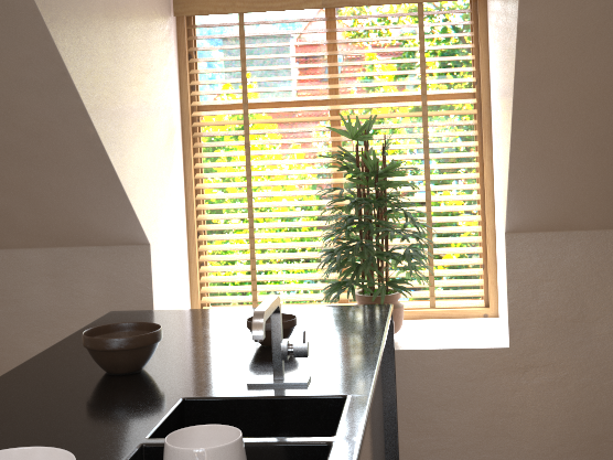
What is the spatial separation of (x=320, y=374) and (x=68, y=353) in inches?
32.0

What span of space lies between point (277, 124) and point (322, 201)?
0.44 m

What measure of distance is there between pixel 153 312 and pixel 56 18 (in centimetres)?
105

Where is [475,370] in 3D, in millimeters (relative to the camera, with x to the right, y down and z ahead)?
(682, 562, 3962)

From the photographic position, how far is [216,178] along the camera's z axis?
456 cm

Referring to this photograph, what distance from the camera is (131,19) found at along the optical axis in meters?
3.89

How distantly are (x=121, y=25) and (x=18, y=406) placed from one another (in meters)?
1.88

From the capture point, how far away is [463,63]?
4.49 metres

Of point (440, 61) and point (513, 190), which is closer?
point (513, 190)

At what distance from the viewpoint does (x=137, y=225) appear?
3965 millimetres

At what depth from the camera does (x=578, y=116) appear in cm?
327

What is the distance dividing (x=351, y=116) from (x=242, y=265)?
87 centimetres

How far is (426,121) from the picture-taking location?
14.5ft

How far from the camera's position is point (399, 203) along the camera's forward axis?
4007 millimetres

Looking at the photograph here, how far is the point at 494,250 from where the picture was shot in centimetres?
450

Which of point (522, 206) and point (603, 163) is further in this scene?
point (522, 206)

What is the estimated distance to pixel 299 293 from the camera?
186 inches

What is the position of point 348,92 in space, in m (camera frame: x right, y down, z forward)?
(0.20, -0.65, 4.57)

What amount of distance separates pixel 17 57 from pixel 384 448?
1.78 metres

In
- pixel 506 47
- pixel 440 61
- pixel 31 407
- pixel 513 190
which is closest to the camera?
pixel 31 407

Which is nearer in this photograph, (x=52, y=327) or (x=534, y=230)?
(x=534, y=230)

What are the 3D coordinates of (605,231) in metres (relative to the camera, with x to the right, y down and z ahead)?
(1.18, 0.00, 3.83)

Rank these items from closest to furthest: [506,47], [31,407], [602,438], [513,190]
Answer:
[31,407]
[506,47]
[513,190]
[602,438]
